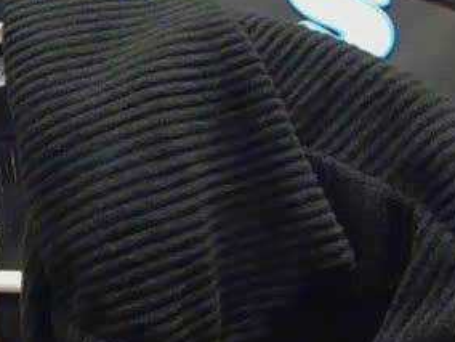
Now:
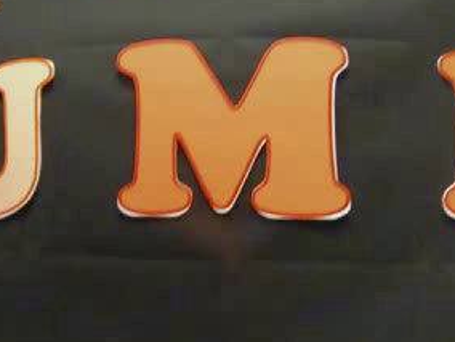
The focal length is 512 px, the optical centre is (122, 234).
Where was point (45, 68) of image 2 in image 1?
hidden
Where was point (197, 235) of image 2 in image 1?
hidden
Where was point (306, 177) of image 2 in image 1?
hidden
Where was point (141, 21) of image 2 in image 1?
hidden
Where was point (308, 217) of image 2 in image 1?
hidden
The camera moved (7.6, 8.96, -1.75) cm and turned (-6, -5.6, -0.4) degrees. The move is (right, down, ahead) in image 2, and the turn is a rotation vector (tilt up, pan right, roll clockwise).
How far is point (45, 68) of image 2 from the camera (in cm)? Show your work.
Match in image 1: hidden, so can't triangulate
Estimated depth ≈ 85.7 cm
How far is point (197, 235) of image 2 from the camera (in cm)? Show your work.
Match in image 1: hidden, so can't triangulate
Estimated depth ≈ 80.3 cm
